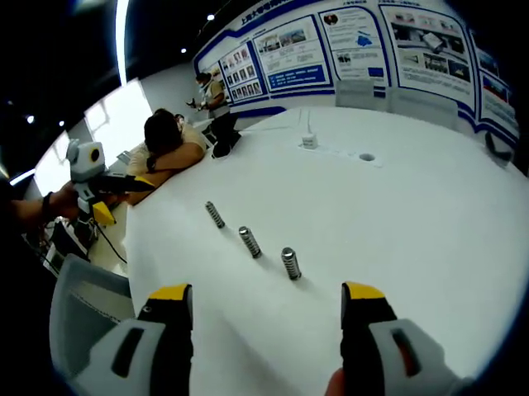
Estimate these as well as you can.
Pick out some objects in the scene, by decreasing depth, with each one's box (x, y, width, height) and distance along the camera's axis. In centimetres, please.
1. blue white poster: [220, 44, 43, 58]; 248.9 cm
2. gray plastic chair: [117, 150, 14, 16]; 173.7 cm
3. gray plastic chair: [336, 80, 41, 30]; 140.2 cm
4. metal spring: [205, 201, 21, 28]; 28.9 cm
5. metal spring: [239, 226, 22, 32]; 21.7 cm
6. metal spring: [281, 248, 21, 32]; 17.2 cm

